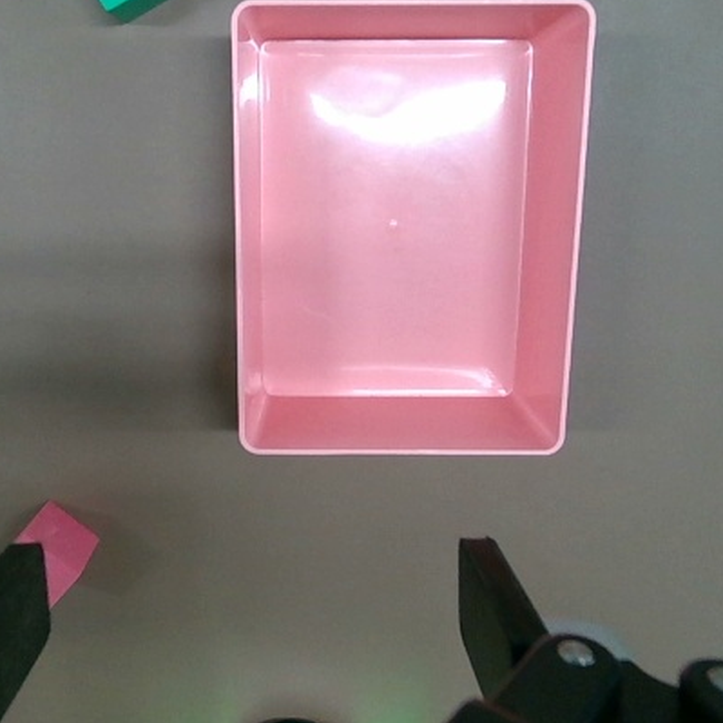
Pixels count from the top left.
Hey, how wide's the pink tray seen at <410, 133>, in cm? roughly 24.8cm
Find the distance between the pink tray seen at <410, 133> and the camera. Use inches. roughly 22.4in
